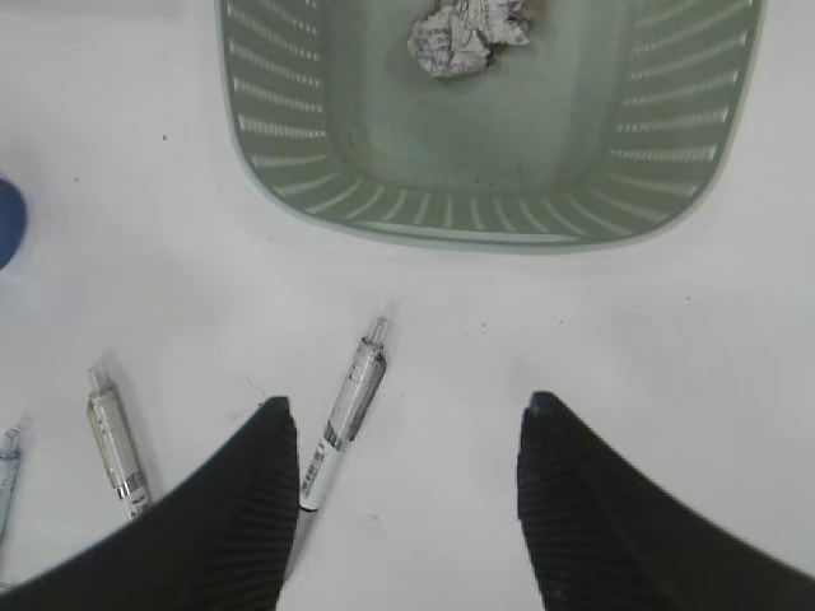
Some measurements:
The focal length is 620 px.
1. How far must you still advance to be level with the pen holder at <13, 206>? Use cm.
approx. 17.3 centimeters
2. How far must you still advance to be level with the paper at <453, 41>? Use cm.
approx. 16.3 centimeters
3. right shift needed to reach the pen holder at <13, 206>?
nope
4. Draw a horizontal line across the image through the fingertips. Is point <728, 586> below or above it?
below
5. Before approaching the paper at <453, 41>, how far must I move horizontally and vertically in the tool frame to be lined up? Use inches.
0.9 inches to the right / 2.2 inches up
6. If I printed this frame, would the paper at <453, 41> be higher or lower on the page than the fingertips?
higher
